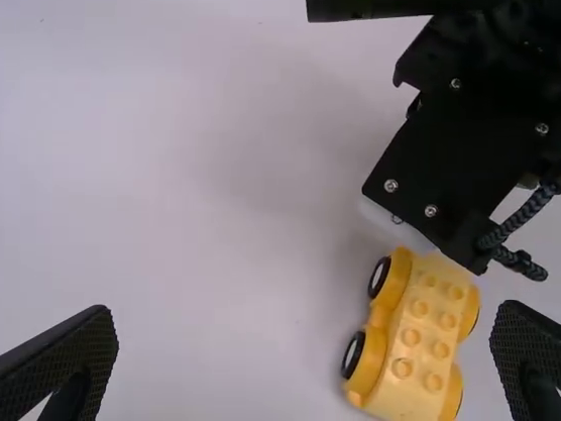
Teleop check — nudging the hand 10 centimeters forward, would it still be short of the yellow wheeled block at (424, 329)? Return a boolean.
false
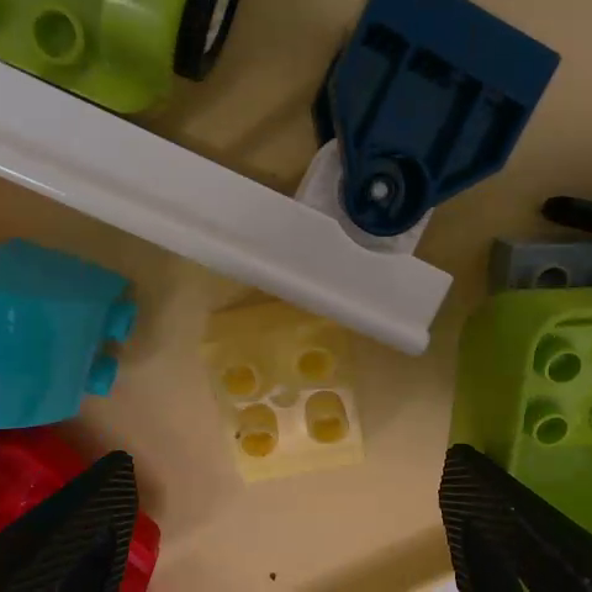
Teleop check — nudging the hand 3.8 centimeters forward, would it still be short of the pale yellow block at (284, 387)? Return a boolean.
false
